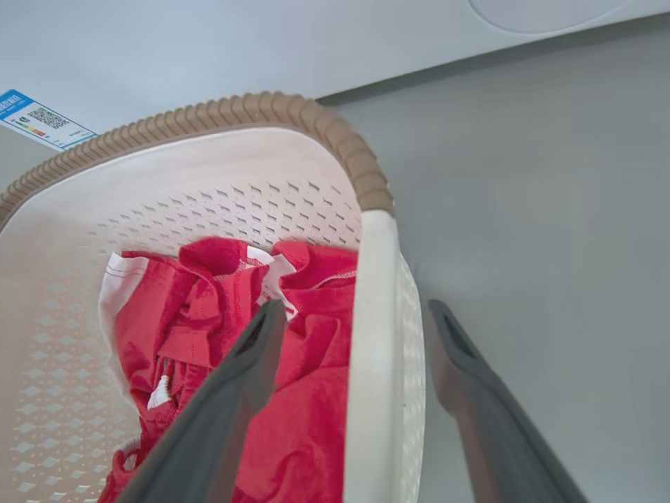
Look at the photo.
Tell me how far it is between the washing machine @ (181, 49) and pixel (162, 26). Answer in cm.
2.0 cm
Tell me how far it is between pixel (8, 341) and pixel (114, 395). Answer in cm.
9.0 cm
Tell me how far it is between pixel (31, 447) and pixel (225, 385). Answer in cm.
28.2 cm
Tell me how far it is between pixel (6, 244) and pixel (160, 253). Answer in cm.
9.8 cm
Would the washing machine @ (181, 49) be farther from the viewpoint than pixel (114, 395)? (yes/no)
no
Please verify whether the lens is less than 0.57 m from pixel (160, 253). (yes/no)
yes
